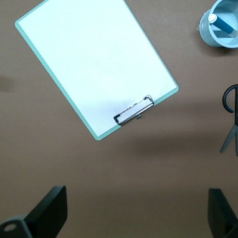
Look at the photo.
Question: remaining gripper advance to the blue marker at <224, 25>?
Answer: 299 millimetres

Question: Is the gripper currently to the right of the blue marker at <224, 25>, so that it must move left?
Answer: no

